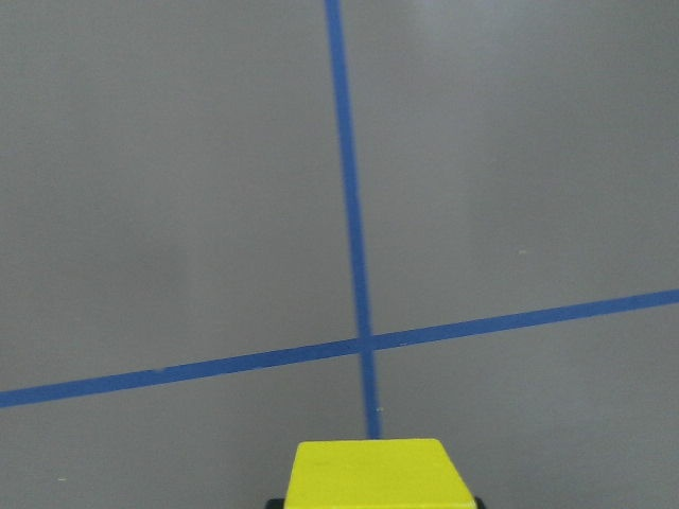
The range from the camera to the spot at (482, 128) is 13.3 inches.
Measured from the camera, the spot at (62, 22) is 12.0 inches away.
Seen from the camera, the spot at (270, 463) lies at a depth of 12.7 inches.
The spot at (75, 104) lies at roughly 12.1 inches from the camera.
The distance separating the spot at (75, 104) and the spot at (431, 317) is roughly 10.5 inches.
The depth of the spot at (520, 152) is 13.4 inches.
The direct distance between the spot at (520, 152) and the spot at (62, 22) works out to 12.2 inches.
Between the spot at (482, 128) and the spot at (144, 487), the distance is 12.8 inches.
